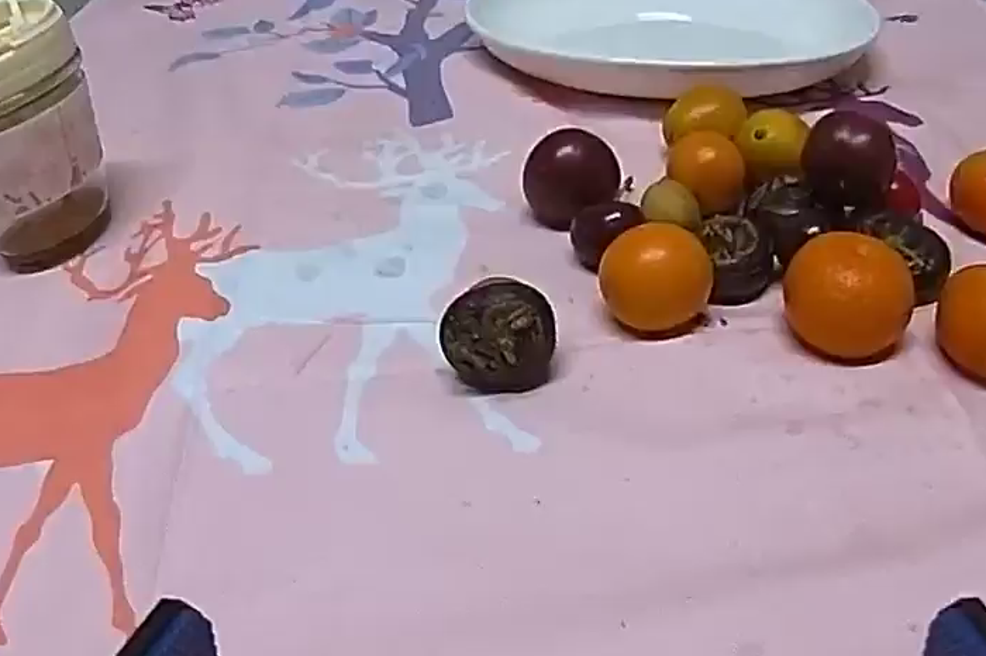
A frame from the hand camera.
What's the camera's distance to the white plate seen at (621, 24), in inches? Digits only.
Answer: 21
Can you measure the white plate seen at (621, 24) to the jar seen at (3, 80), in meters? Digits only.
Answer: 0.38
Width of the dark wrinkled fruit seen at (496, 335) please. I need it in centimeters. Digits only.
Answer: 4
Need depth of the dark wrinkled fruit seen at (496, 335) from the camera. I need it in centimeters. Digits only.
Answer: 27
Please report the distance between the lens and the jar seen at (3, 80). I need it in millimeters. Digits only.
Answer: 303
